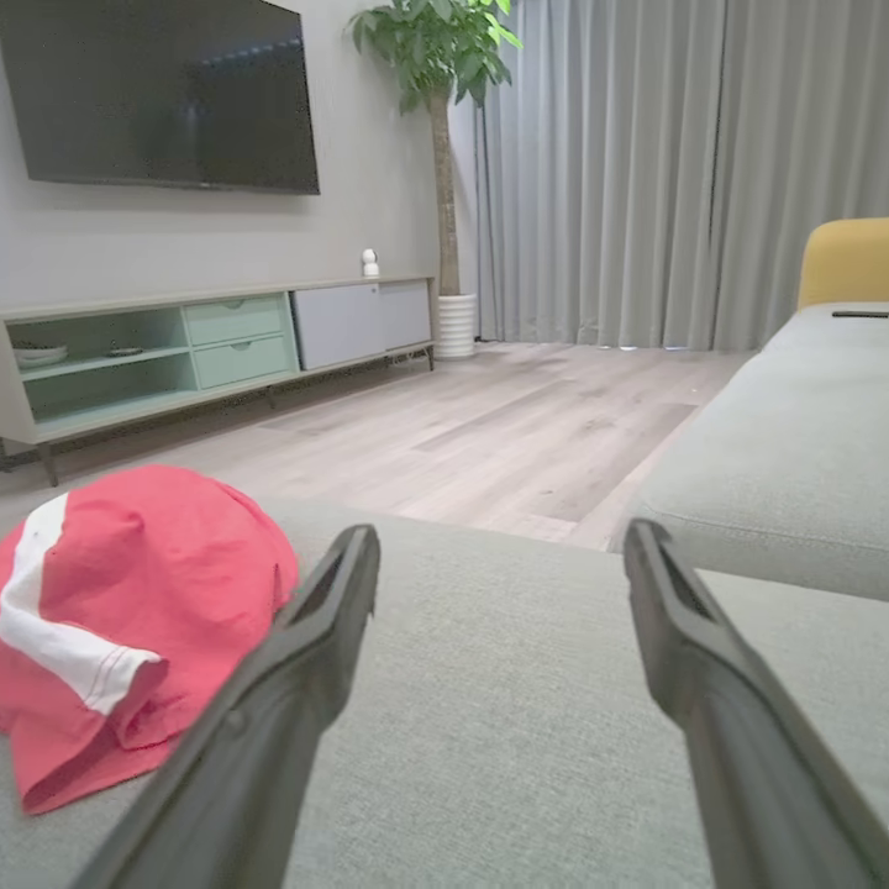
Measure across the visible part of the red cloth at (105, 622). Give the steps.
Physical span ≈ 18.1 cm
Endpoints: (10, 741), (217, 483)
Apparent span = √((217 − 10)² + (741 − 483)²) = 331 px
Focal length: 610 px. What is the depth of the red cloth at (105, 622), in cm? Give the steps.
Distance = focal length × physical span ÷ apparent span = 610 × 18.1 ÷ 331 = 33.4 cm
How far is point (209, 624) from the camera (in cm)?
32.8
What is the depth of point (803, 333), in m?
1.629
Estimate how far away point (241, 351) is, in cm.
224.1
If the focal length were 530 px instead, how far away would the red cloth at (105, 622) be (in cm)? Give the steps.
Distance = focal length × physical span ÷ apparent span = 530 × 18.1 ÷ 331 = 29.0 cm
